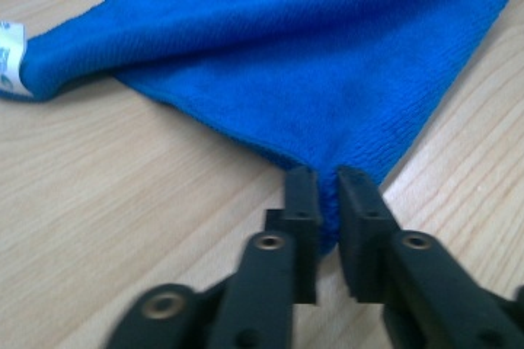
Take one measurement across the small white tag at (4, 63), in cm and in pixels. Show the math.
Physical span ≈ 3.2 cm
Edge pixels: (0, 21), (8, 90)
Span in pixels = √((8 − 0)² + (90 − 21)²) = 69 px
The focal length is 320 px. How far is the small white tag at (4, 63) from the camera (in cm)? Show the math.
Distance = focal length × physical span ÷ span in pixels = 320 × 3.2 ÷ 69 = 14.8 cm
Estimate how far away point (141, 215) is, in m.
0.127
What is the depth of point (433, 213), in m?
0.120
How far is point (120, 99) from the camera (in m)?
0.162
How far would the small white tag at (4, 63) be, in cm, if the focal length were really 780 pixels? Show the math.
Distance = focal length × physical span ÷ span in pixels = 780 × 3.2 ÷ 69 = 36.2 cm
